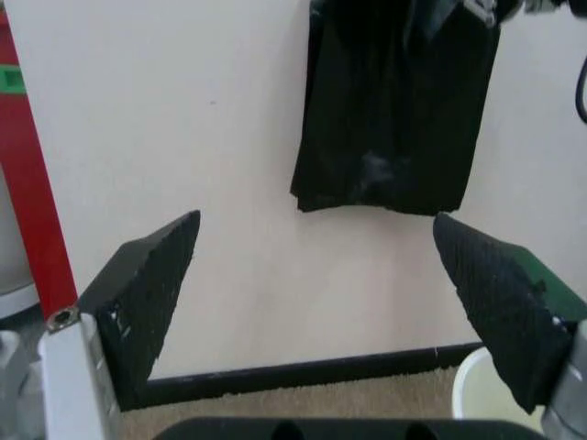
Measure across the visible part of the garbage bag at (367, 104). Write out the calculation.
Physical size ≈ 29.4 cm
Edges: (305, 97), (480, 117)
Size in pixels = sqrt((480 - 305)^2 + (117 - 97)^2) = 176 px
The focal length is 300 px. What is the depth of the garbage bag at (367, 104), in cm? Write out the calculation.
Distance from the camera = focal length * physical size / size in pixels = 300 * 29.4 / 176 = 50.1 cm
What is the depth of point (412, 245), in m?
0.63
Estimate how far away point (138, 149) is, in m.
0.49
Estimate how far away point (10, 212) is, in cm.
68.1
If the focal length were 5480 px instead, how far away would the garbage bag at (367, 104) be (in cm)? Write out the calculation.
Distance from the camera = focal length * physical size / size in pixels = 5480 * 29.4 / 176 = 915.4 cm
